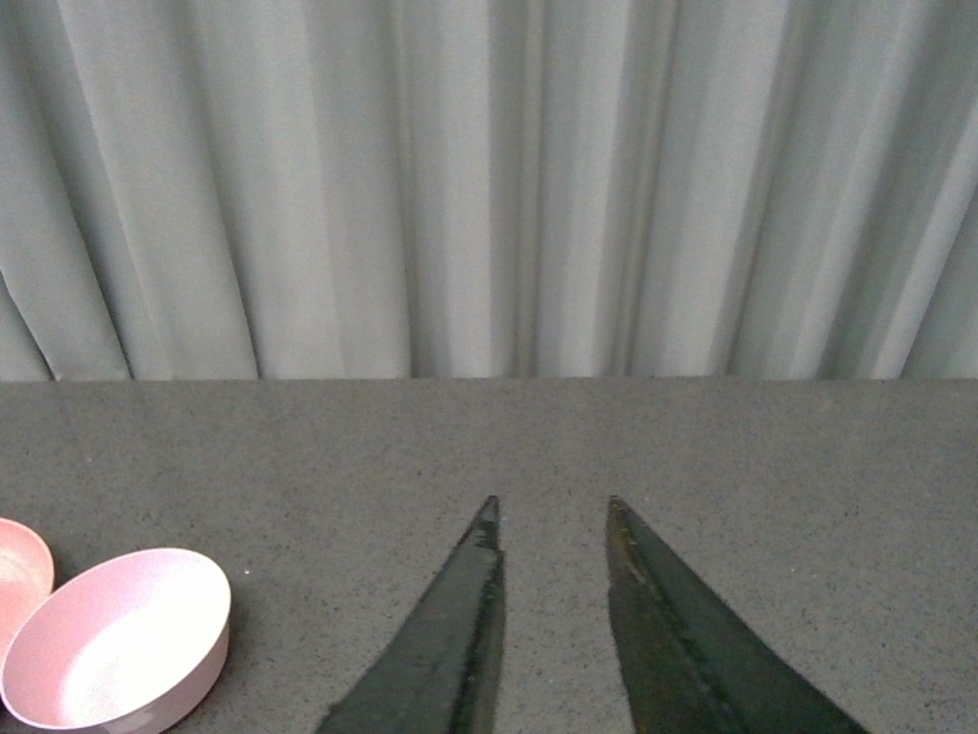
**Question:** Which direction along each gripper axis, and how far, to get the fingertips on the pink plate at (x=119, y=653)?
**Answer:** Left by 25.0 cm, then down by 28.4 cm, then forward by 17.2 cm.

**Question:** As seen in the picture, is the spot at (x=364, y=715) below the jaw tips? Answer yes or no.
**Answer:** Yes.

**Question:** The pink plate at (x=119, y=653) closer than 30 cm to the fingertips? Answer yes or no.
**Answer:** No.

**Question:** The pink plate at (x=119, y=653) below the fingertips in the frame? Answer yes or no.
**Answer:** Yes.

